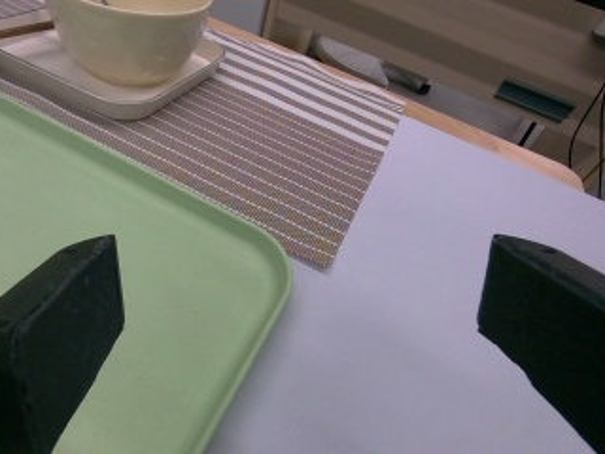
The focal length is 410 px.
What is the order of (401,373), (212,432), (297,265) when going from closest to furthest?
(212,432) → (401,373) → (297,265)

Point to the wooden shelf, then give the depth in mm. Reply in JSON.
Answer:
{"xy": [473, 65], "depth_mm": 1291}

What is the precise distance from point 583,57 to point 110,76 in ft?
4.29

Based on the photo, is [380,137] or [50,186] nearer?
[50,186]

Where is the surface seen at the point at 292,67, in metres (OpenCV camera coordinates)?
(-0.011, -0.162, 0.417)

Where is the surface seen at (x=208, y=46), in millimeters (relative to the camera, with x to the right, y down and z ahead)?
(-86, -166, 371)

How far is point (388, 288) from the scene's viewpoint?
238mm

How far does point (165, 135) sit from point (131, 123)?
2.5cm

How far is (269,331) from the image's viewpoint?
0.20m

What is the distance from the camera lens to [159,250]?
0.21 metres

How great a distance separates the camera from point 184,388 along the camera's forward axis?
0.16 metres

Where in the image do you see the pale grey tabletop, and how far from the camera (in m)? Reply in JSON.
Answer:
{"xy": [435, 284], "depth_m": 0.252}

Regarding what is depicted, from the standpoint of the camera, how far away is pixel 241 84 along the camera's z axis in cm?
36.2

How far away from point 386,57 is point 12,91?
129.2 cm

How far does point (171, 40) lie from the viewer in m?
0.28

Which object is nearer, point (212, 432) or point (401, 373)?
point (212, 432)

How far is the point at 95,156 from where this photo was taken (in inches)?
9.20

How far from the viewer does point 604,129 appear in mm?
1270

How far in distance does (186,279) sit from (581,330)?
0.16 metres
